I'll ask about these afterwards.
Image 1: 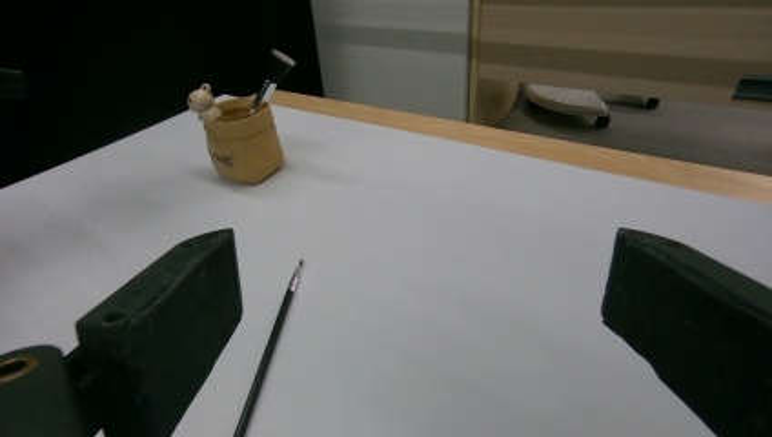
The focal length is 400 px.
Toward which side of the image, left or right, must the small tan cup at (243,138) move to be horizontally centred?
Right
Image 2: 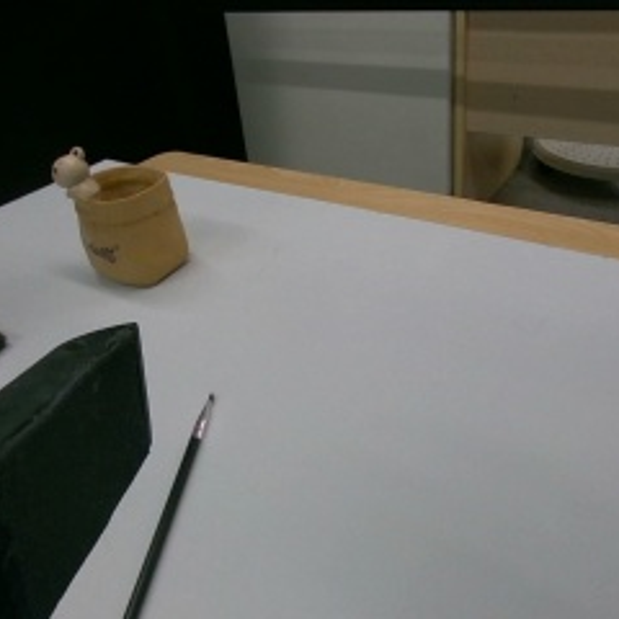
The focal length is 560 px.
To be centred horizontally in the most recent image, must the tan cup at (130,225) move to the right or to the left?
Right
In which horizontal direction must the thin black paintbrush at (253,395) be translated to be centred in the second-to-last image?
Right
